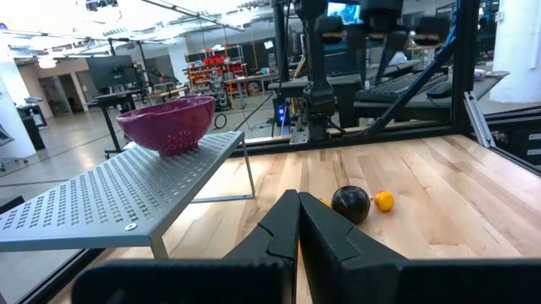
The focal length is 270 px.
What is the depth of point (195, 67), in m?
4.32
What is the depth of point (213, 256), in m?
0.41
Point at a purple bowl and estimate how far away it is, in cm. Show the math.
Pixel: (166, 127)
Endpoints: (131, 139), (212, 116)
Size in pixels = √((212 − 131)² + (139 − 116)²) = 84 px
Actual size ≈ 12.2 cm
Distance from the camera = focal length × actual size / size in pixels = 270 × 12.2 / 84 = 39.2 cm
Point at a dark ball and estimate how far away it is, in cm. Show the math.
Pixel: (350, 203)
Endpoints: (336, 191), (368, 213)
Size in pixels = √((368 − 336)² + (213 − 191)²) = 39 px
Actual size ≈ 5.5 cm
Distance from the camera = focal length × actual size / size in pixels = 270 × 5.5 / 39 = 38.1 cm
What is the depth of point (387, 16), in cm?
41.2
